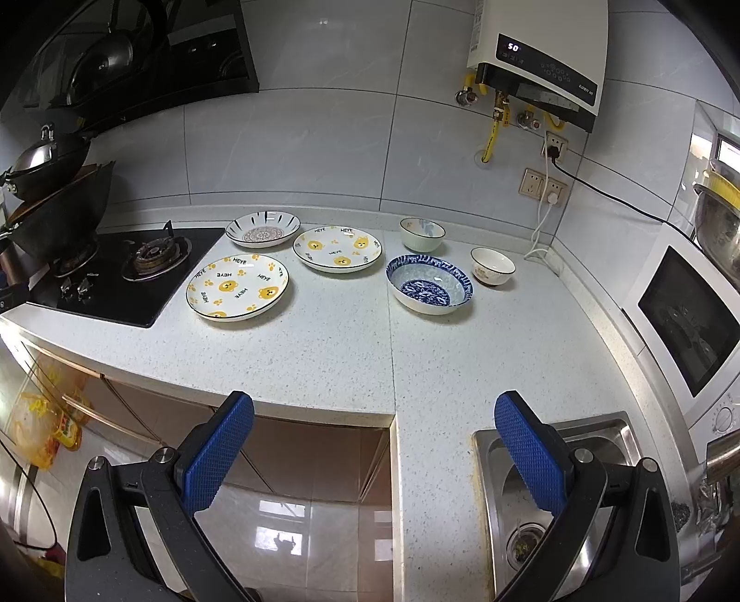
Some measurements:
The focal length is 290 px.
Looking at the sink and the blue bowl, what sits nearer the lens is the sink.
The width of the blue bowl is 164 millimeters.
